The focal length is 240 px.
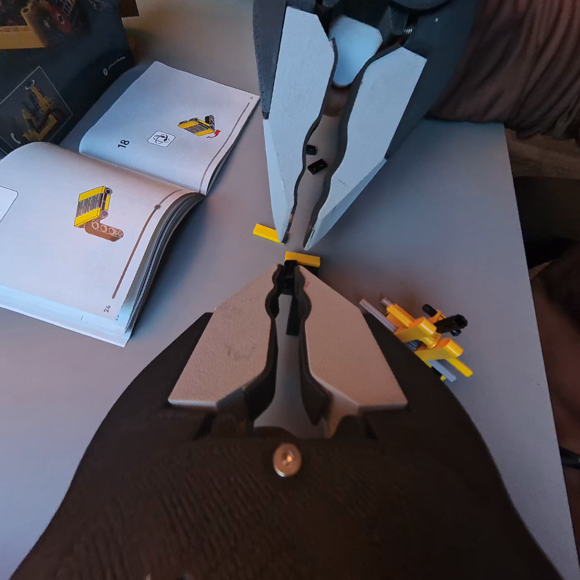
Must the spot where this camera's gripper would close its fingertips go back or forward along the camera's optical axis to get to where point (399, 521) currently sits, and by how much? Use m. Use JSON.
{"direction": "back", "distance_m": 0.110}

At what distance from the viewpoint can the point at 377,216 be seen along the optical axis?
0.197 meters

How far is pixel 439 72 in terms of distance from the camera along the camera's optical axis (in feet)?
0.360

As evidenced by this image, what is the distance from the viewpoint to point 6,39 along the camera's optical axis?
5.46 inches

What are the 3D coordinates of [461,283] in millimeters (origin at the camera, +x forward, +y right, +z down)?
(185, 130, -5)

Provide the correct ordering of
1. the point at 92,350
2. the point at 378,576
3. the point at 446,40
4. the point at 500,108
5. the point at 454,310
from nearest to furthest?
1. the point at 378,576
2. the point at 446,40
3. the point at 92,350
4. the point at 454,310
5. the point at 500,108

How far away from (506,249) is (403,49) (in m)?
0.174

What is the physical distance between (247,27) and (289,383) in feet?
1.165

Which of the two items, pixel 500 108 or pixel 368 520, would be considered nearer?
pixel 368 520

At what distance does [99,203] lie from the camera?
0.140 m

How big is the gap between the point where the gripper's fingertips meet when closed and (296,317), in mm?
34

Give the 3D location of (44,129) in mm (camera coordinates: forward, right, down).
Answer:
(173, -174, -114)

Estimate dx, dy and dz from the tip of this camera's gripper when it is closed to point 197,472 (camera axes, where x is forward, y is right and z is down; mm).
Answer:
(-104, -18, 51)

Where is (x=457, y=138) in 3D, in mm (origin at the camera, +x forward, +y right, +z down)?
(237, 163, -147)

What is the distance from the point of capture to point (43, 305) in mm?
135

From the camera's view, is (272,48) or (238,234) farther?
(238,234)

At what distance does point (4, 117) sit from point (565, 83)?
0.417 m

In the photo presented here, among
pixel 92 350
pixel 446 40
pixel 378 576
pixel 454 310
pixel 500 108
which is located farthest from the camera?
pixel 500 108

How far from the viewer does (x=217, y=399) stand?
0.065 m

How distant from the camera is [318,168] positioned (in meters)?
0.204

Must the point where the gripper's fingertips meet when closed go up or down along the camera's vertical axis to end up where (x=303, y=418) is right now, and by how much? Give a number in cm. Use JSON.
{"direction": "down", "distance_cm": 9.1}

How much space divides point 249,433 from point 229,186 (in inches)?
6.82

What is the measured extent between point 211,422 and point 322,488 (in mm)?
30

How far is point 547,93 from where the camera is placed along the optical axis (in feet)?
0.696

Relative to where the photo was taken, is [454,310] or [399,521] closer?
[399,521]

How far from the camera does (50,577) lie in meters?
0.037

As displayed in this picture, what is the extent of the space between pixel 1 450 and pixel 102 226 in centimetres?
12.5
